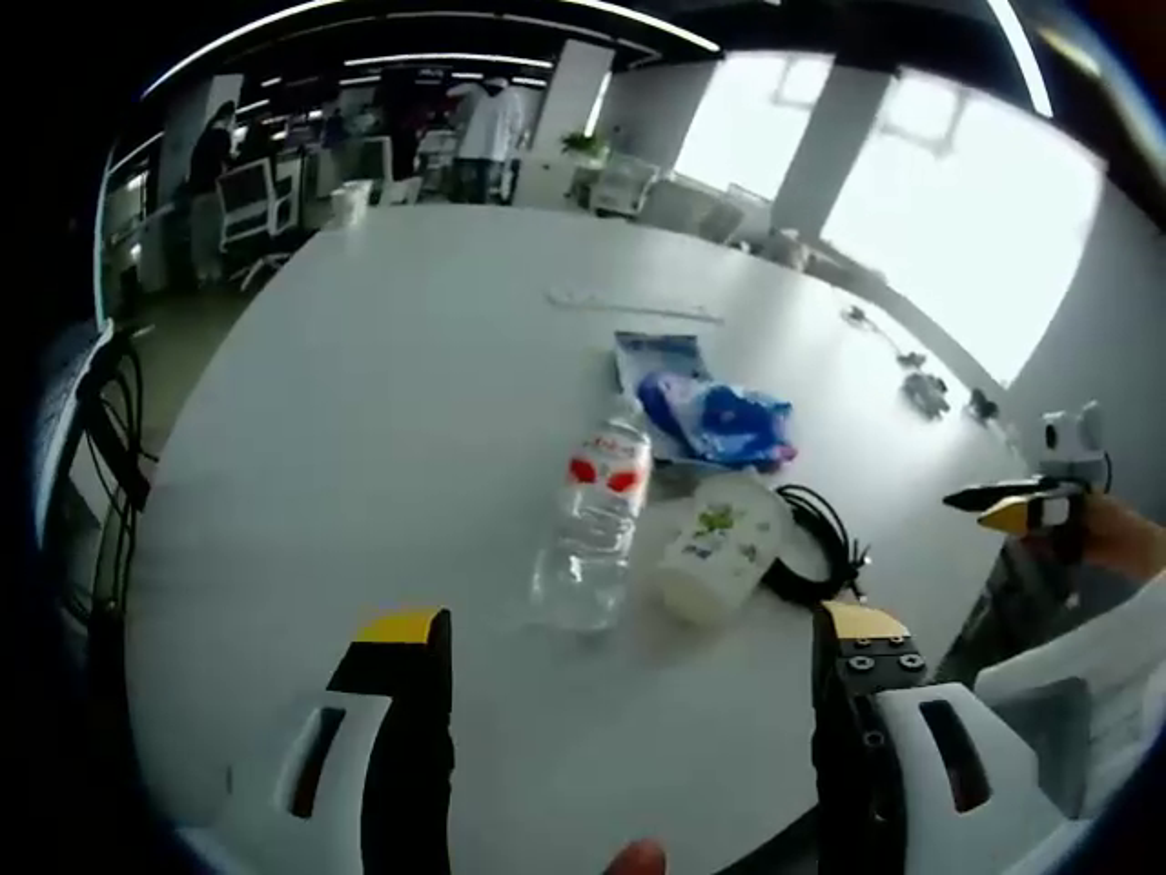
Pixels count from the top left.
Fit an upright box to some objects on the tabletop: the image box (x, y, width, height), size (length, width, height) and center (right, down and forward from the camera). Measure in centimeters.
1. clear plastic bottle: [532, 396, 120, 235]; [16.3, 4.8, 5.6]; [1.1, 3.8, 24.2] cm
2. white paper cup: [649, 472, 145, 153]; [7.7, 6.2, 6.5]; [8.0, 7.3, 22.1] cm

